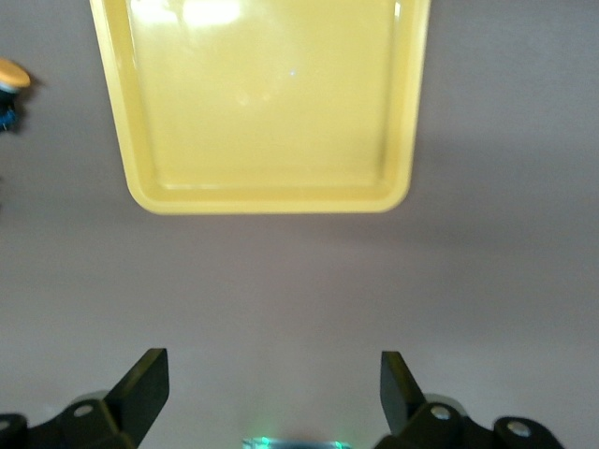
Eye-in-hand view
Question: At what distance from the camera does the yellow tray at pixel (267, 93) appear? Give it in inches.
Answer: Approximately 16.2 inches

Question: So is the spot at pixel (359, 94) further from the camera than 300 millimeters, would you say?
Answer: Yep

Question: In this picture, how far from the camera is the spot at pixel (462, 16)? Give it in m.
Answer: Approximately 0.383 meters

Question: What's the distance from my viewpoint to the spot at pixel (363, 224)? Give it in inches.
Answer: Approximately 18.8 inches

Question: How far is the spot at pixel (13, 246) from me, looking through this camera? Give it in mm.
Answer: Approximately 489 millimeters

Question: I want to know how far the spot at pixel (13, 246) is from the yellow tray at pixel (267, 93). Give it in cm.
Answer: Approximately 40.4 centimeters

